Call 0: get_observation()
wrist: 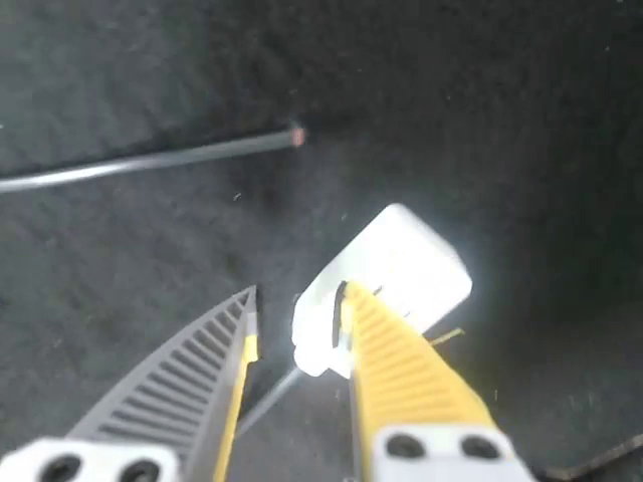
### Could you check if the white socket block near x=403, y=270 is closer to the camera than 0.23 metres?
Yes

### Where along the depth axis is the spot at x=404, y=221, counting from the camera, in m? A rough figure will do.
0.14

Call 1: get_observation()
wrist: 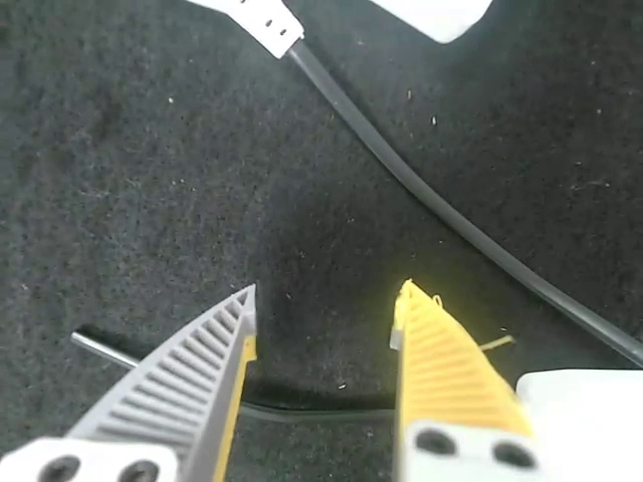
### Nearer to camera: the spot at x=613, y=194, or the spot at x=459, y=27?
spot at x=459, y=27

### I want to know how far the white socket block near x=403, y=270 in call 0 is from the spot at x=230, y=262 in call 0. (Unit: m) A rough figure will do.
0.06

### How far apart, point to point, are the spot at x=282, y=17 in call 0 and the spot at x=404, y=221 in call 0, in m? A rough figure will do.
0.07

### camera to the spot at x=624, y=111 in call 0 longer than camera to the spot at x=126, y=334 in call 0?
No

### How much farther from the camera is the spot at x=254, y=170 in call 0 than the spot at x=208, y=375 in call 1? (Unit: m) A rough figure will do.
0.05

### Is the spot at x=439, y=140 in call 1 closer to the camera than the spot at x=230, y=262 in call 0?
Yes

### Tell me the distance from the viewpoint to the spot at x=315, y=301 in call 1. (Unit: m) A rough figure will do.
0.13

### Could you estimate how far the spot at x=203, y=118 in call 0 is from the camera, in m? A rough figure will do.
0.13

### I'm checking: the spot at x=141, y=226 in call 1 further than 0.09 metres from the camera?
Yes

